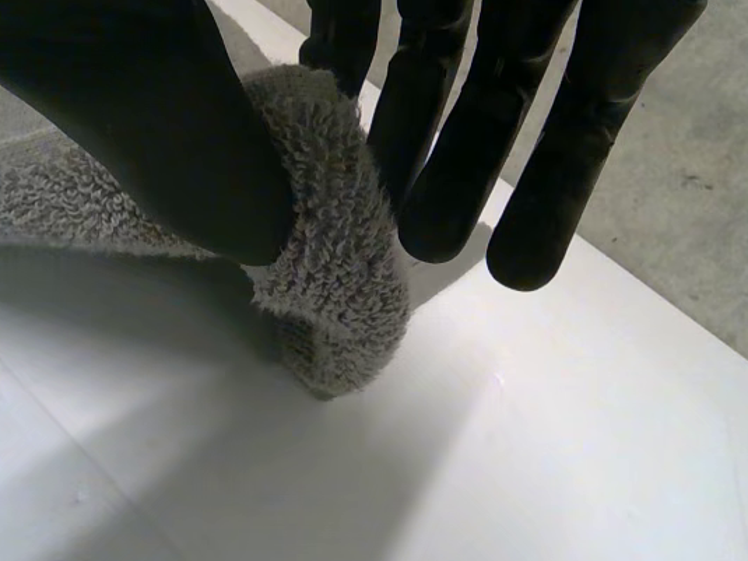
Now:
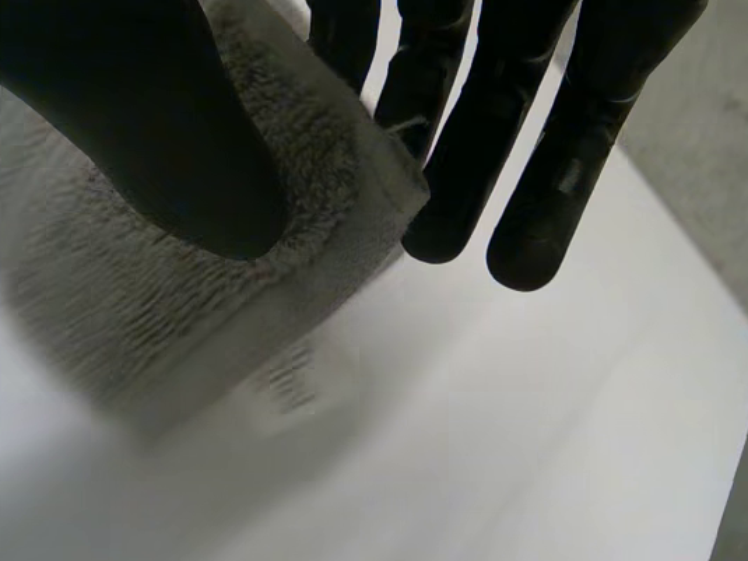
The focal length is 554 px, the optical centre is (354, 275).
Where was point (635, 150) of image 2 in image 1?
[606, 241]
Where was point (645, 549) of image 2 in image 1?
out of view
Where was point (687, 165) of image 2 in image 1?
[664, 245]
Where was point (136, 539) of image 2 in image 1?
out of view
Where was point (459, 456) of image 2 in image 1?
out of view
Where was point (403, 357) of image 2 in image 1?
out of view
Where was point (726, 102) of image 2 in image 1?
[683, 177]
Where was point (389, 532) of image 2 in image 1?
out of view
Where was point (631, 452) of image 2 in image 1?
out of view
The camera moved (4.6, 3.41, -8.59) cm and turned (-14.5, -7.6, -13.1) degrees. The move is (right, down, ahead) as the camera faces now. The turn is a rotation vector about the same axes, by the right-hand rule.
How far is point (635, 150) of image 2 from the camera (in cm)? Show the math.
Match in image 1: (606, 241)
Lens distortion: small
With the camera's turn undone = (606, 241) rotated by (14.5, 7.6, 13.1) degrees = (731, 163)
Parallax in x = 731 - 635 = 96 px
Pixels from centre = 731 - 354 = 377 px
Depth = (focal length * move right - pixels from centre * move ahead) / parallax = (554 * 4.6 - 377 * (-8.59)) / 96 = (2548.4 - (-3238.43)) / 96 = 5786.83 / 96 = 60.3 cm
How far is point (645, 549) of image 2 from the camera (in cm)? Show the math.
Match in image 1: out of view, so can't triangulate
Depth by eye ~ 33.8 cm
